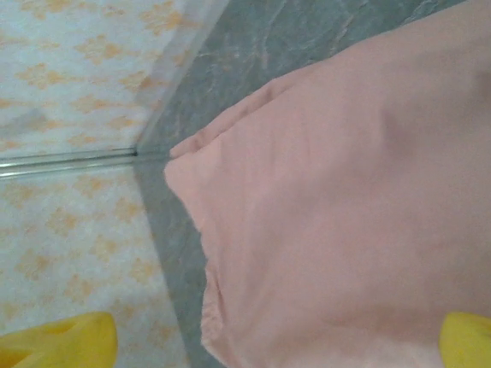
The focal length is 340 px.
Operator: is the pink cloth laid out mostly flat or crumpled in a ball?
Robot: It's laid out mostly flat, with a few wrinkles.
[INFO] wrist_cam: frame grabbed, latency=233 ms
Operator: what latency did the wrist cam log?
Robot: 233 ms
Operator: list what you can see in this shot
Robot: pink cloth, grey marbled surface, orange-patterned white surface, shiny strip, yellow gripper tips
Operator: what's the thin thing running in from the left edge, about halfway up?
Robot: It's a shiny, metal-looking strip.
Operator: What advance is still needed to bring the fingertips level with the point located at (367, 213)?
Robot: 13.7 centimeters ahead.
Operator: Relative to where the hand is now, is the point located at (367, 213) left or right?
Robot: That's right.
